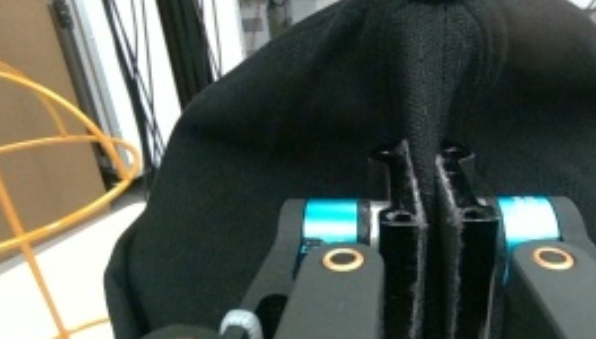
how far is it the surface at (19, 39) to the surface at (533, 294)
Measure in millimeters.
1933
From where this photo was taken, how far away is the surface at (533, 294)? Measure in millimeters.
61
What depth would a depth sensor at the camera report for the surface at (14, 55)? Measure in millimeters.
1701
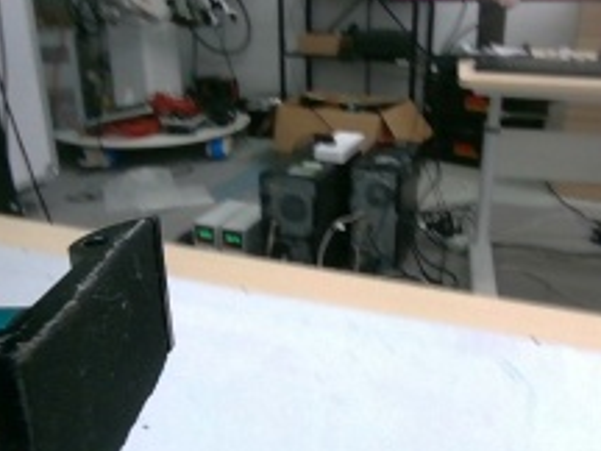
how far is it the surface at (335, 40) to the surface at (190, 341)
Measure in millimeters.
2871
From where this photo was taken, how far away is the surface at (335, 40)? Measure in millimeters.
3054
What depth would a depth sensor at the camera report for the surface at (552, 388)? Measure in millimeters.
326
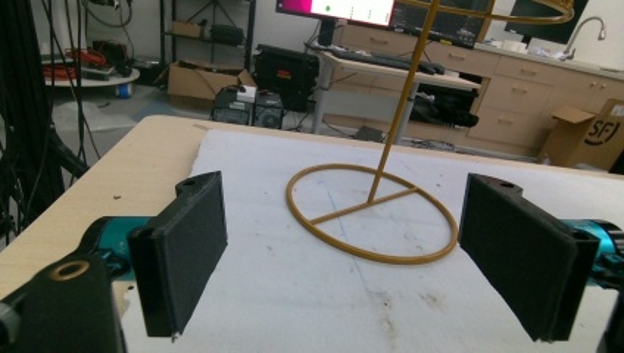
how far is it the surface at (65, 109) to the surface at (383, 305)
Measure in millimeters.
2315
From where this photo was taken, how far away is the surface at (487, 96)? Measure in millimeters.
2682
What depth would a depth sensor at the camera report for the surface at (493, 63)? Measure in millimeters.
2566
